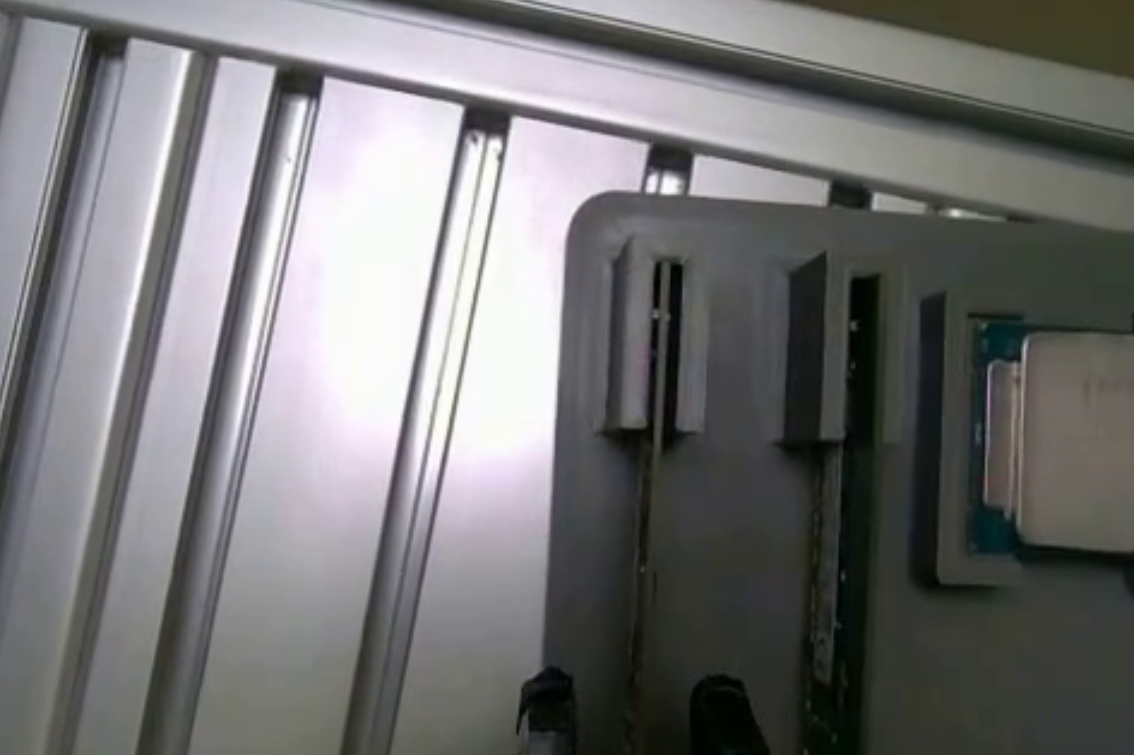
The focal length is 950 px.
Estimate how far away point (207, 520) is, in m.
0.192
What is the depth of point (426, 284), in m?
0.195
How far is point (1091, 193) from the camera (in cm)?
20.4
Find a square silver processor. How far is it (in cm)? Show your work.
Position in the image: (1101, 465)
Endpoints: (1100, 552), (1107, 335)
Size in the image = √((1107 - 1100)² + (552 - 335)²) = 217 px
Real size ≈ 4.2 cm
Distance from the camera = focal length · real size / size in the image = 950 · 4.2 / 217 = 18.4 cm
